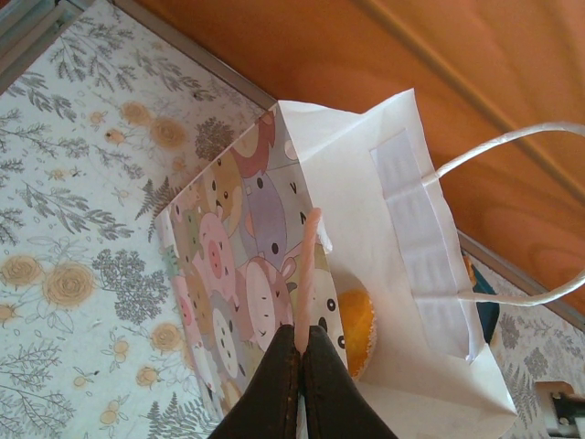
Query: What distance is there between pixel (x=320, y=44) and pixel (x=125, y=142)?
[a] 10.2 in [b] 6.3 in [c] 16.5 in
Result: a
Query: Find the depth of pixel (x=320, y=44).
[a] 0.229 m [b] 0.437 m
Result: b
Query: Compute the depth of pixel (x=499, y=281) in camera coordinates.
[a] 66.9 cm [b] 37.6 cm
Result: a
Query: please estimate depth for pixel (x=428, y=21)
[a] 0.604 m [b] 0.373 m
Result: b
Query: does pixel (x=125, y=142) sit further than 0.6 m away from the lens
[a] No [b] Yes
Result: a
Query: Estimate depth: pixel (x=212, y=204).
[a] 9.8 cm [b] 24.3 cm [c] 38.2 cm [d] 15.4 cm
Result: b
